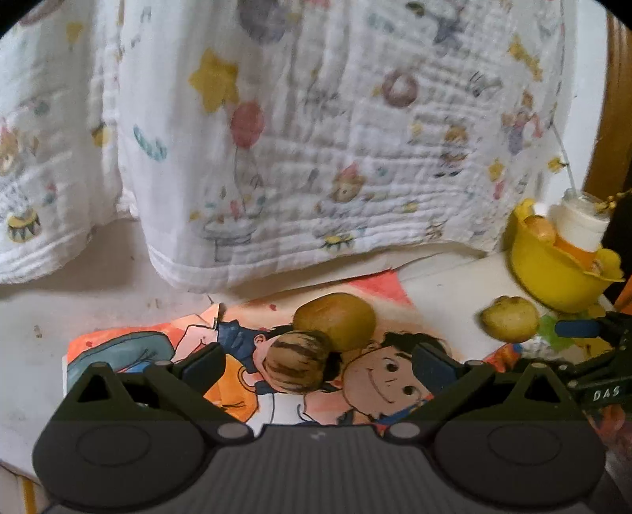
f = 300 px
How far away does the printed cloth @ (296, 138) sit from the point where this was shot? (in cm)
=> 17.0
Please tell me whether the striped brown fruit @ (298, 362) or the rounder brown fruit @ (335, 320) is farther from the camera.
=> rounder brown fruit
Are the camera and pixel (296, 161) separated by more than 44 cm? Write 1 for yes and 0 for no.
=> 0
